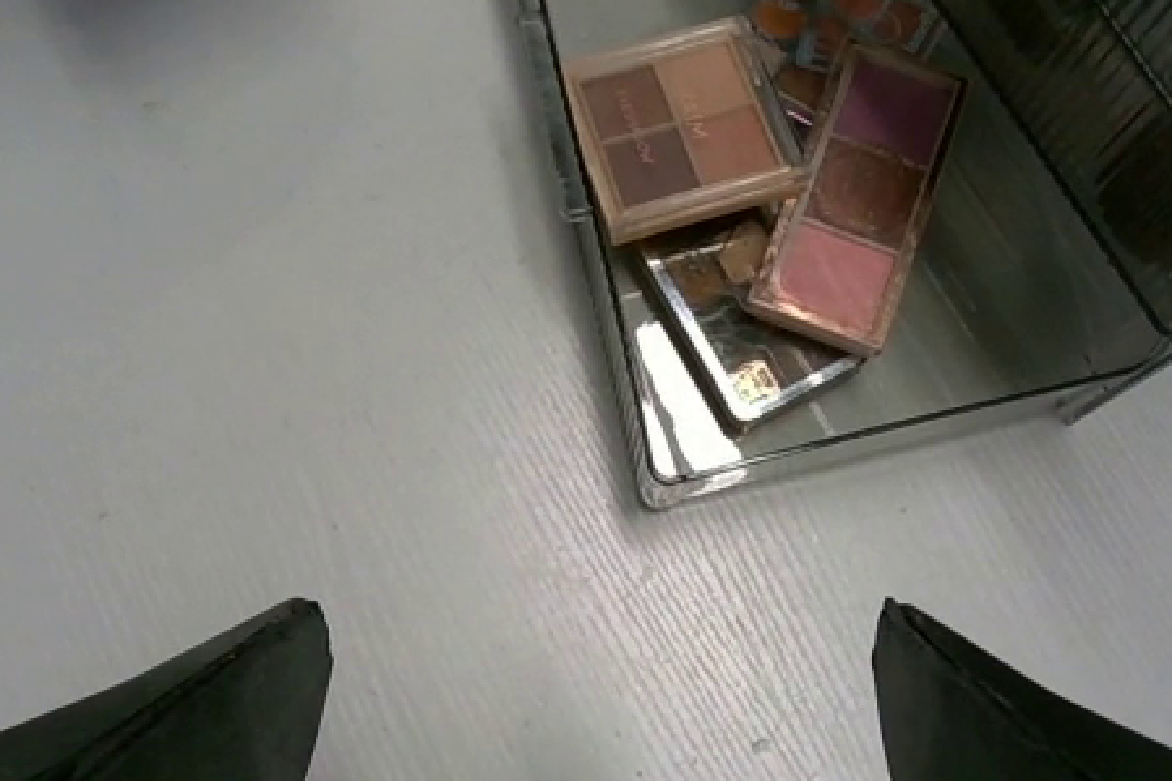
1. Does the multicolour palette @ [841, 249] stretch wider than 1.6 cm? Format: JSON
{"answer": true}
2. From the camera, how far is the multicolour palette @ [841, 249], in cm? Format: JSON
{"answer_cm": 33.4}
